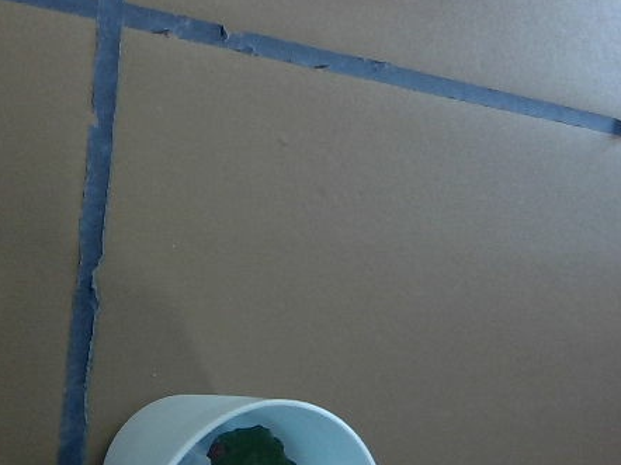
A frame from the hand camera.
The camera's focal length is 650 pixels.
Report the depth value at the point at x=264, y=77. Answer in inches.
Answer:
11.1 in.
how much behind the point at x=139, y=128 is the point at x=423, y=202
Answer in inches.
Answer:
2.7 in.
The point at x=572, y=197 or the point at x=305, y=364, farther from camera?
Answer:
The point at x=572, y=197.
Camera-wise, the point at x=318, y=273 or the point at x=61, y=181, which is closer?
Answer:
The point at x=61, y=181.
So how far is the point at x=61, y=181 from the point at x=139, y=128 (inches)?
Answer:
1.5 in.
Kindly provide the distance between the point at x=423, y=202 and the point at x=305, y=364. Answer in inches.
Answer:
3.9 in.
